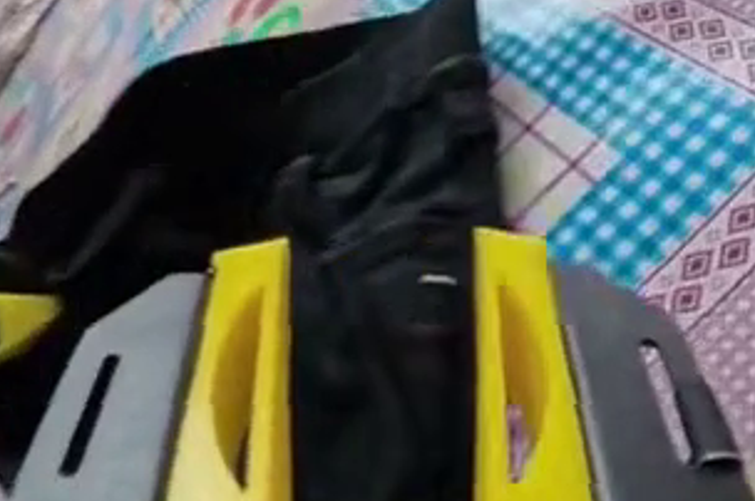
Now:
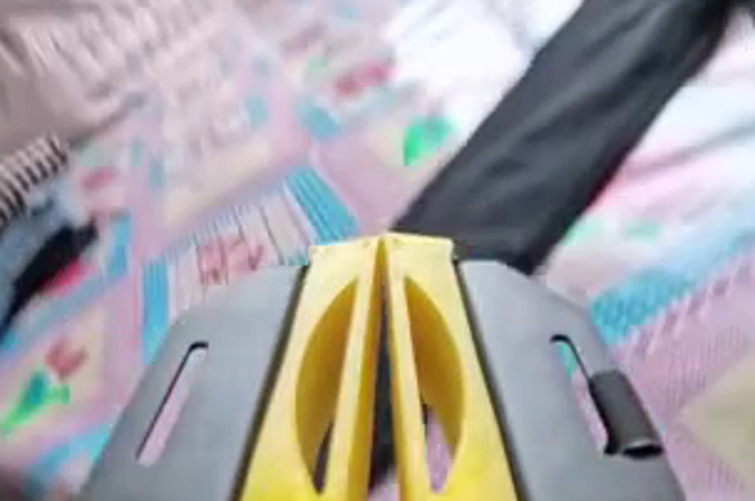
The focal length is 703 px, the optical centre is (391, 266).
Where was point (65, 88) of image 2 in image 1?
out of view
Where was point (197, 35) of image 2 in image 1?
out of view
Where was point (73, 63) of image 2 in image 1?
out of view
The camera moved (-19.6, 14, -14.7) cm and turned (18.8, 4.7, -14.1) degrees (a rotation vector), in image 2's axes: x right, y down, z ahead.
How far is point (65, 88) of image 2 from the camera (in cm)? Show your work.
In image 1: out of view, so can't triangulate
Depth by eye ~ 199.5 cm
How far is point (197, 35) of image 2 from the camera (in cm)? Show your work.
In image 1: out of view, so can't triangulate
Depth by eye ~ 222.6 cm
